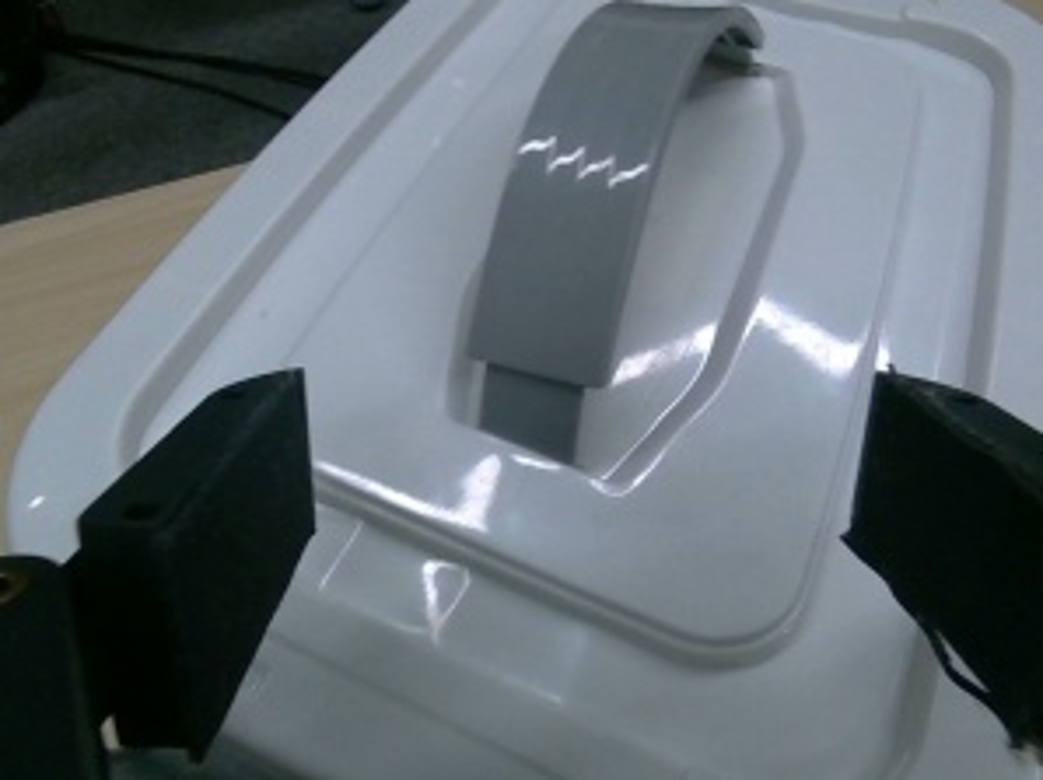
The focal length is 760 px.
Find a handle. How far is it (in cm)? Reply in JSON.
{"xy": [610, 187], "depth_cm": 12.3}
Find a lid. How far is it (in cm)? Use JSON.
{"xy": [901, 292], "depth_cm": 15.4}
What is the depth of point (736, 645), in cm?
11.6
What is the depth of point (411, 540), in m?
0.13
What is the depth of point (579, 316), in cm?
12.2
